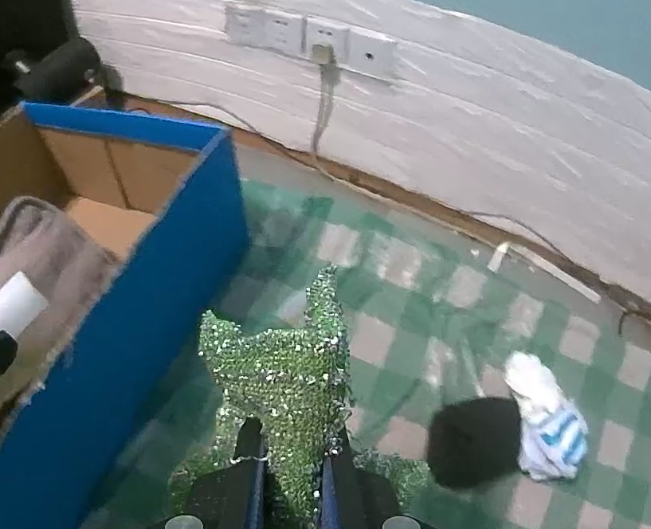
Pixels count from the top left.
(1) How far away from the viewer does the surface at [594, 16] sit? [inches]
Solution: 21.4 in
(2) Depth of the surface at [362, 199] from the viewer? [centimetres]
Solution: 96.6 cm
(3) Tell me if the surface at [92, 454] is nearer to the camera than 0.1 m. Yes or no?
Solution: no
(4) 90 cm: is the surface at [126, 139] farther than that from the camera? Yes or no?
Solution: no
